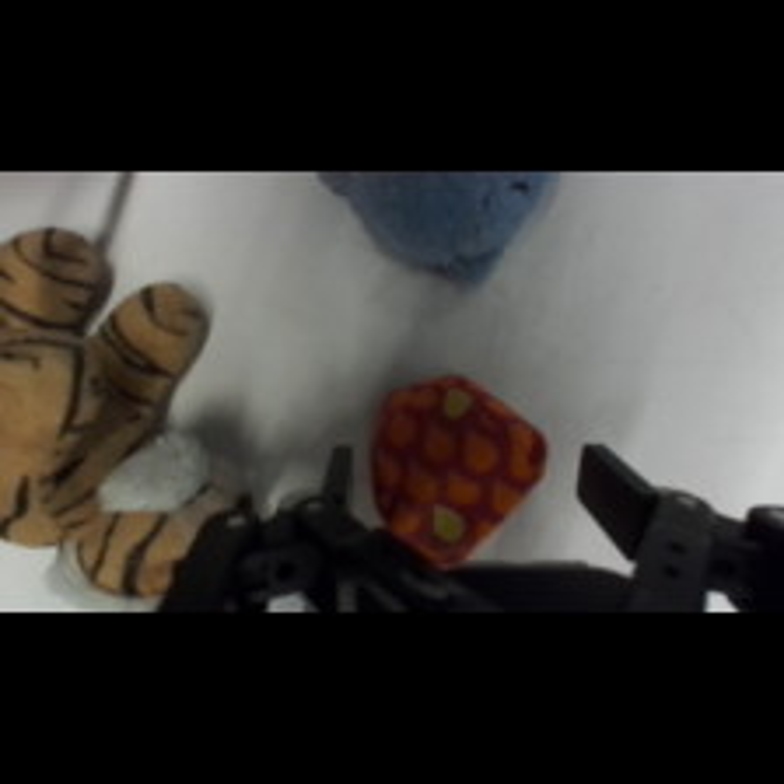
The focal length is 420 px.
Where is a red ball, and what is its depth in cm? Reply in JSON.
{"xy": [456, 470], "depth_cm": 13.8}
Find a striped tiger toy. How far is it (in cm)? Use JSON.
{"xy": [96, 411], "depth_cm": 12.1}
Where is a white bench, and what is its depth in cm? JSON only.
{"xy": [666, 334], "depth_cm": 20.0}
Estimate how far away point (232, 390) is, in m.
0.175
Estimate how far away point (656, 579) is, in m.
0.074
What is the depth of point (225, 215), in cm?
16.7
